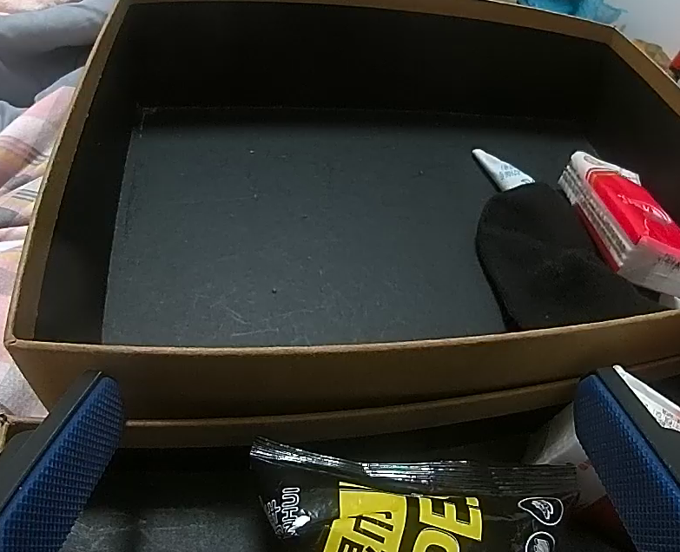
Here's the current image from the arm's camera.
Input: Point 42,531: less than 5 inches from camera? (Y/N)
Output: Y
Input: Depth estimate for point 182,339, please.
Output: 8 inches
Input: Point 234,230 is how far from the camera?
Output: 10 inches
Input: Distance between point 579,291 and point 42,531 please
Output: 9 inches
